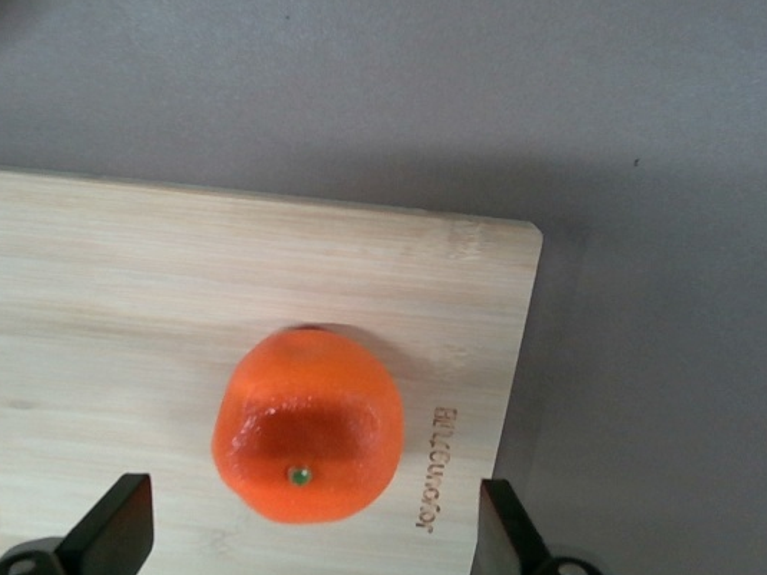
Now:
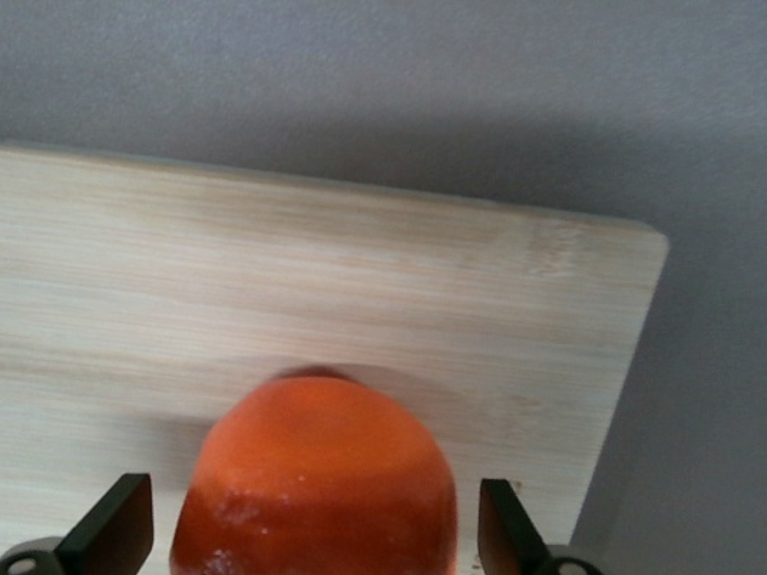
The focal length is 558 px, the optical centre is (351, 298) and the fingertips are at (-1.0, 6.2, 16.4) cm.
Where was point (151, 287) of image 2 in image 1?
[196, 272]
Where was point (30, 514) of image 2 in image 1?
[109, 438]
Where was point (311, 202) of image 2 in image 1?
[301, 213]
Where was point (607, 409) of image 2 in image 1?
[513, 354]
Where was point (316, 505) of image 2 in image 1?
[303, 401]
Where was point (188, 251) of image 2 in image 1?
[221, 247]
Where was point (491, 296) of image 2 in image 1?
[424, 274]
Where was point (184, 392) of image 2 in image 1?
[218, 345]
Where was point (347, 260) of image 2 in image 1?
[326, 251]
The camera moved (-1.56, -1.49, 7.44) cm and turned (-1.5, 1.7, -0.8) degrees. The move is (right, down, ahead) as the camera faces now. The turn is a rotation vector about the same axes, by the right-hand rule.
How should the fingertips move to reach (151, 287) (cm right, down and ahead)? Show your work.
Same point in image 1: (196, 272)
Lens distortion: small
Corrected for the turn = (196, 272) rotated by (1.5, -1.7, 0.8) degrees = (178, 255)
Parallax in y = 255 − 287 = -32 px
Pixels from centre = 255 − 298 = -43 px
Depth = (focal length × move down − pixels from centre × move ahead) / parallax = (558 × (-1.49) − (-43) × 7.44) / (-32) = (-831.42 − (-319.92)) / (-32) = -511.5 / (-32) = 16.0 cm
Right of the camera = (x − centre x) × depth / focal length = (151 − 351) × 16.0 / 558 = -5.7 cm
Down from the camera = (y − centre y) × depth / focal length = (287 − 298) × 16.0 / 558 = -0.3 cm
From the fingertips = (right, down, depth) − fingertips = (-5.7, -0.3, 16.0) − (-1.0, 6.2, 16.4) = (-4.7, -6.5, -0.4) cm
Would closing now pinch that exact spot? no
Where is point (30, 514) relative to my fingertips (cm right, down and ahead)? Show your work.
Same point in image 1: (109, 438)
Lens distortion: small
Corrected for the turn = (109, 438) rotated by (1.5, -1.7, 0.8) degrees = (89, 421)
Parallax in y = 421 − 514 = -93 px
Pixels from centre = 421 − 298 = 123 px
Depth = (focal length × move down − pixels from centre × move ahead) / parallax = (558 × (-1.49) − 123 × 7.44) / (-93) = (-831.42 − 915.12) / (-93) = -1746.54 / (-93) = 18.8 cm
Right of the camera = (x − centre x) × depth / focal length = (30 − 351) × 18.8 / 558 = -10.8 cm
Down from the camera = (y − centre y) × depth / focal length = (514 − 298) × 18.8 / 558 = 7.3 cm
From the fingertips = (right, down, depth) − fingertips = (-10.8, 7.3, 18.8) − (-1.0, 6.2, 16.4) = (-9.8, 1.1, 2.4) cm
Would closing now pinch that exact spot? no
